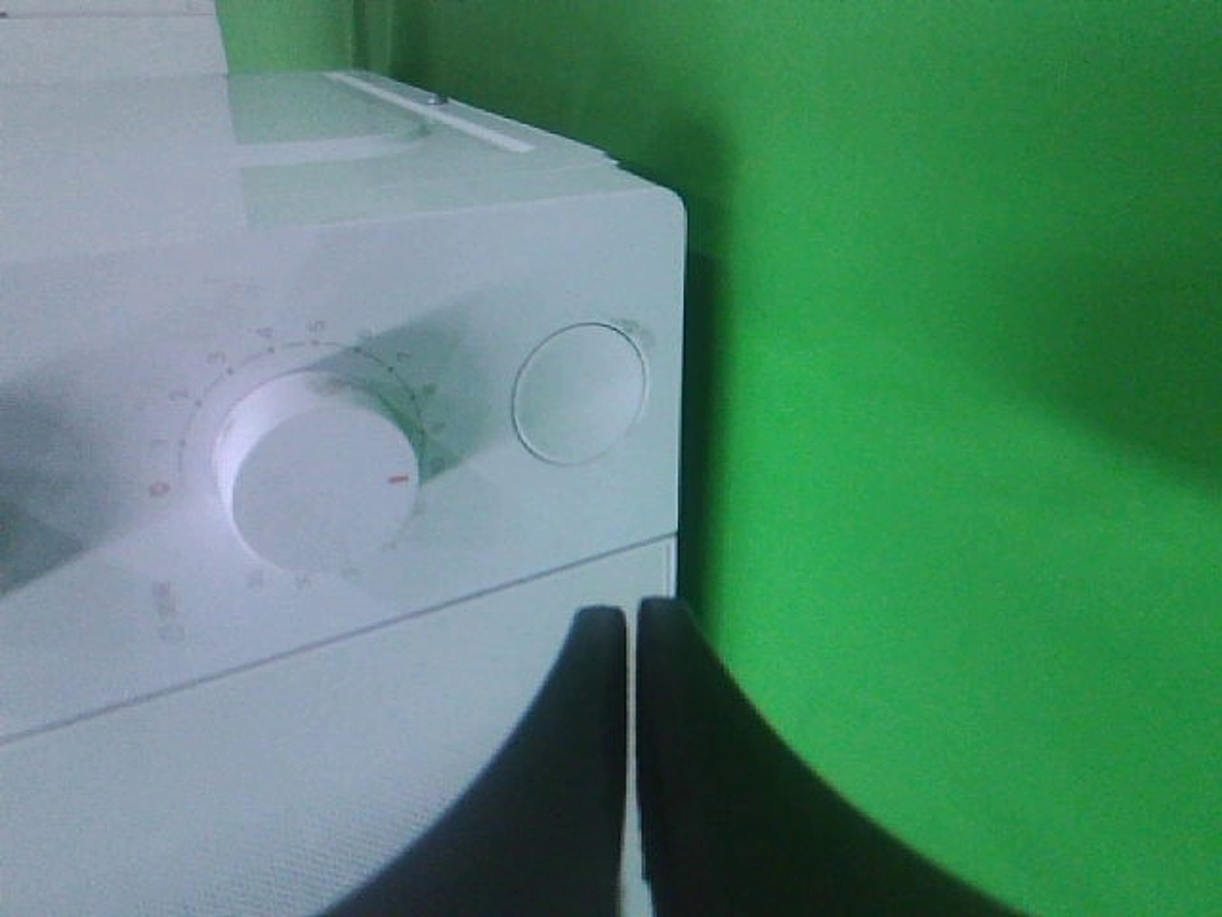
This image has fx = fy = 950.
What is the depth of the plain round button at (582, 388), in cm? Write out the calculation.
True span: about 3.6 cm
Endpoints: (525, 447), (633, 338)
Apparent span = sqrt((633 - 525)^2 + (447 - 338)^2) = 153 px
Depth = focal length * true span / apparent span = 950 * 3.6 / 153 = 22.4 cm
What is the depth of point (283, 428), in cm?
17.9
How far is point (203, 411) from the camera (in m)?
0.185
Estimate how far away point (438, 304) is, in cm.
19.9
